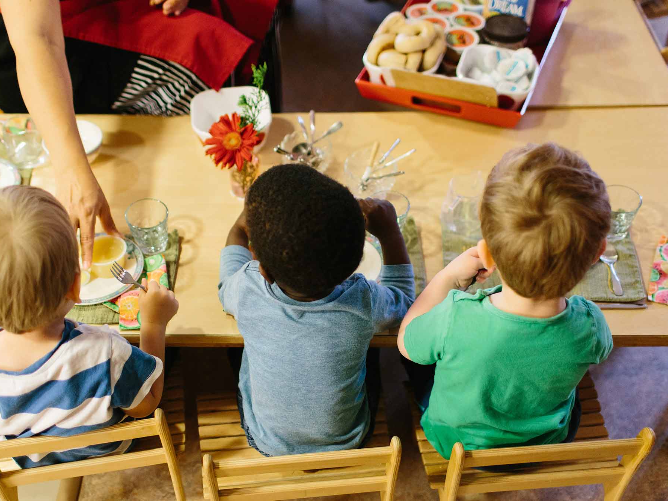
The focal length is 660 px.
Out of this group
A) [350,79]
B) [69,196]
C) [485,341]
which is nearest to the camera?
[485,341]

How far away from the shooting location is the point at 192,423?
1.90 meters

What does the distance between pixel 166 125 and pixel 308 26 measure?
6.00 feet

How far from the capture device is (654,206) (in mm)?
1555

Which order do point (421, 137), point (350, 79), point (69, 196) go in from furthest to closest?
point (350, 79) > point (421, 137) > point (69, 196)

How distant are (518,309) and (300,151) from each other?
2.36 feet

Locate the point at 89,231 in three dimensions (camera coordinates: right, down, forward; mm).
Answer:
(-520, -41, 1367)

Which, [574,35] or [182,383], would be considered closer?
[182,383]

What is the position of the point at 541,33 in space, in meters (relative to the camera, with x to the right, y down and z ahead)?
(0.60, -0.63, 1.95)

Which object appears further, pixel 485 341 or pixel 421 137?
pixel 421 137

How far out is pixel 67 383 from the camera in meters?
1.09

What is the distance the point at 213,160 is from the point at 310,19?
2179mm

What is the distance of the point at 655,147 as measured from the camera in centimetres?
169

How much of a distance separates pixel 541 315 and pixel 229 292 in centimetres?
56

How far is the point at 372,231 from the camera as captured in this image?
138 centimetres

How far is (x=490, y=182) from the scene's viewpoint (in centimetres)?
109

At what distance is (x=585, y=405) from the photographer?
1.53 meters

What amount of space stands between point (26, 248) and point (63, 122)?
57cm

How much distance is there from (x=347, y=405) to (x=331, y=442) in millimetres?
122

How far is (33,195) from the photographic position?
1.03 metres

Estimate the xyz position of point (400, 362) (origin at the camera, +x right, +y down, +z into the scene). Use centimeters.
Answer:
(20, 33, 199)

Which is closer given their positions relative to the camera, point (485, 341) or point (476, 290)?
point (485, 341)

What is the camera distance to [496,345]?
3.68ft
